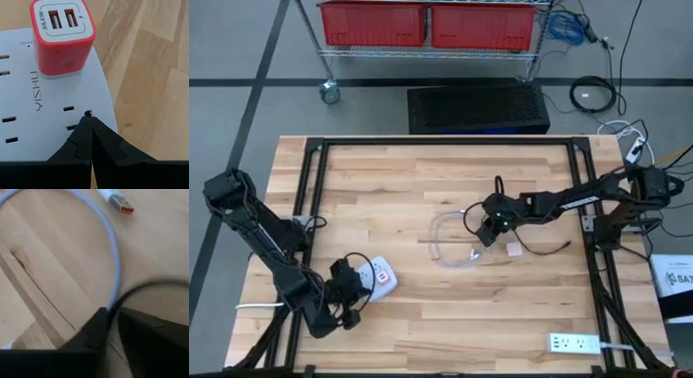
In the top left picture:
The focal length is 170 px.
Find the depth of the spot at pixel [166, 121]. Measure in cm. 18.8 cm.
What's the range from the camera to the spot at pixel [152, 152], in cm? 17.2 cm.
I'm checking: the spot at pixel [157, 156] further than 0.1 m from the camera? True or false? True.
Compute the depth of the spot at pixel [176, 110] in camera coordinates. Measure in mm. 196 mm.
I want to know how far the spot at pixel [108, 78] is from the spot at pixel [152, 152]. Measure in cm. 8.6 cm.
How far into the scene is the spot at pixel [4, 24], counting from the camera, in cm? 17.2 cm.
